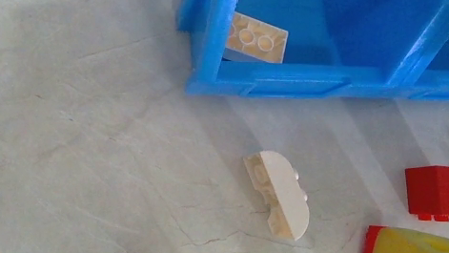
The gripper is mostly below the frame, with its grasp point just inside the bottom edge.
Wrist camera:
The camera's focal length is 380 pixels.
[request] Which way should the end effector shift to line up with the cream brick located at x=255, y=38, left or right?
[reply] right
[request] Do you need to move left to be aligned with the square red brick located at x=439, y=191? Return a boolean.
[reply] false
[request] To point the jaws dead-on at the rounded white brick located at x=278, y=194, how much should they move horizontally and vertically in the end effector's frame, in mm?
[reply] 66 right and 93 down
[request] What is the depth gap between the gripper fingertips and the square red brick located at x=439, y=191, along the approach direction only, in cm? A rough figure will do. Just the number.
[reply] 16
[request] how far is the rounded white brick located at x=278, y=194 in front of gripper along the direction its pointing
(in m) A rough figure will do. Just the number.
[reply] 0.14
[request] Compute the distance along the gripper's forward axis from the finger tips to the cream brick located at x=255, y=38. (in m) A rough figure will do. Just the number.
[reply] 0.21
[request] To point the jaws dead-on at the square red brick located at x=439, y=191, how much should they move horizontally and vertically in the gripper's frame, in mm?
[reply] 201 right and 112 down
